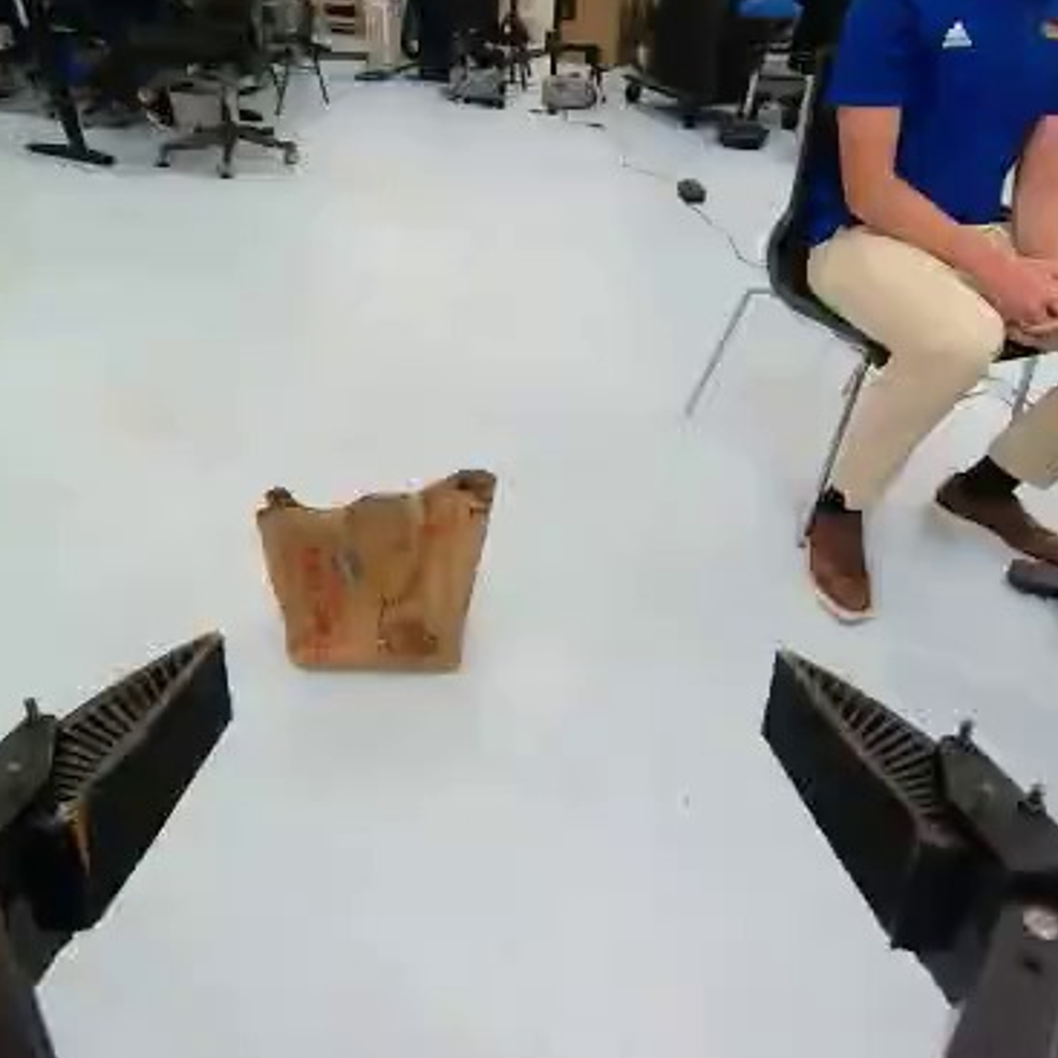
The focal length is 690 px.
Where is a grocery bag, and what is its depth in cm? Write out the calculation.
Pixel: (379, 580)
Endpoints: (266, 572), (477, 572)
Apparent size = 477 - 266 = 211 px
Actual size ≈ 30.7 cm
Distance from the camera = focal length · actual size / apparent size = 690 · 30.7 / 211 = 100.4 cm
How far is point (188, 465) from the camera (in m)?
1.508
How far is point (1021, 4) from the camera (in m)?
1.021
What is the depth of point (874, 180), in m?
1.142
